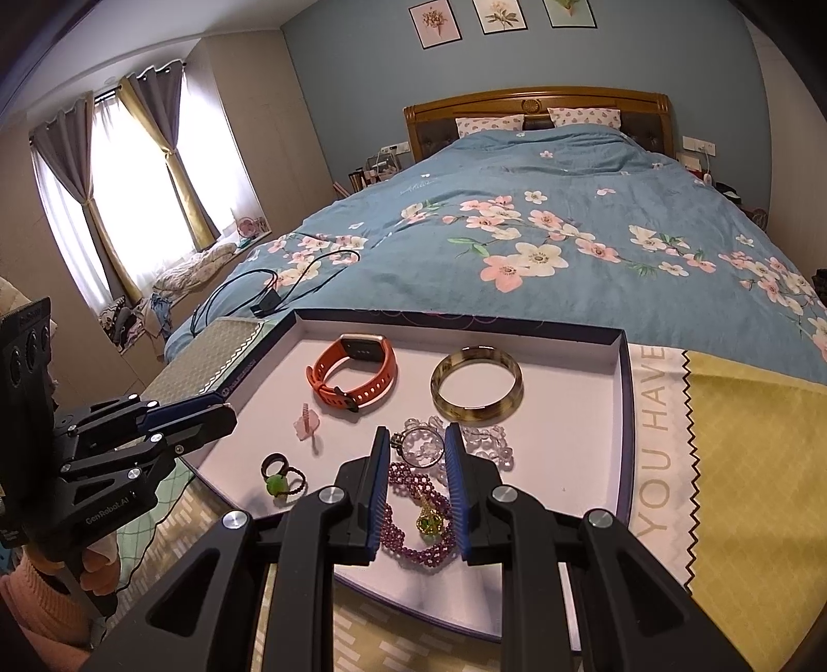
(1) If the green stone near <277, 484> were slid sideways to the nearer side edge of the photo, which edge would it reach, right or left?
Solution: left
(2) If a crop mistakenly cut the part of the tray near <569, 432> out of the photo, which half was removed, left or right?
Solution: right
